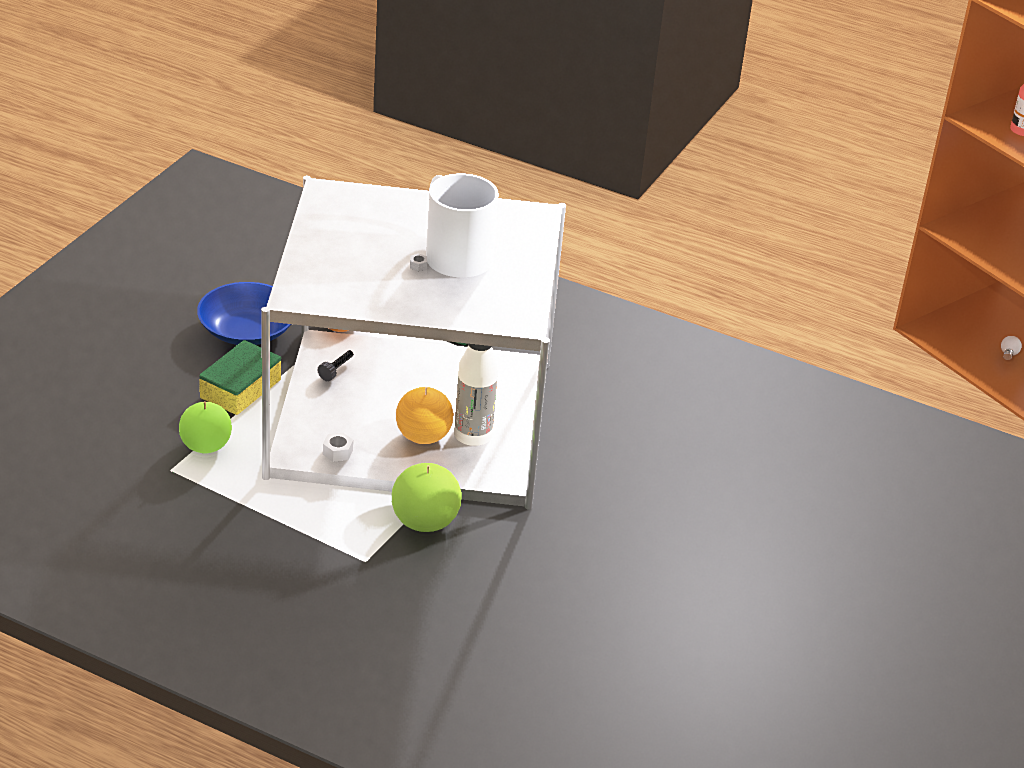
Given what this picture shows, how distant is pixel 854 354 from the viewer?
156.70 inches

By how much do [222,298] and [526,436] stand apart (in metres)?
0.467

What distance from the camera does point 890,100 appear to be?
478.0cm

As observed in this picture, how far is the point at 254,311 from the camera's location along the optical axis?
2691 millimetres

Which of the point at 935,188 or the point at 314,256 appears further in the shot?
the point at 935,188

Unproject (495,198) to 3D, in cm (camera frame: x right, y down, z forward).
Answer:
(-1.9, -21.0, 233.4)

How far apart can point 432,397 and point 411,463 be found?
8.3 cm

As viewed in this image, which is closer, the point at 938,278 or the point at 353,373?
the point at 353,373

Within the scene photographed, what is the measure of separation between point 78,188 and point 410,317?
2.123 m

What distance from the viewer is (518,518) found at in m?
2.415

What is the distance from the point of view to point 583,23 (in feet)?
13.740

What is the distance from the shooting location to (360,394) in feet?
8.369

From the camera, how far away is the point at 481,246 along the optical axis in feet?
7.703

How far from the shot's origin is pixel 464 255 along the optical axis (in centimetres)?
234.6

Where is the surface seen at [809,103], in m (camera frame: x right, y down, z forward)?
(0.685, -0.646, 4.742)

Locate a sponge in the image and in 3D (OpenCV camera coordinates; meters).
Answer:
(238,377), at (-0.336, -0.008, 2.527)

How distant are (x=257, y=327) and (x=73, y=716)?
79.6 centimetres

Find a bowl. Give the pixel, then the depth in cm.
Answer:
[238,312], 268.8 cm
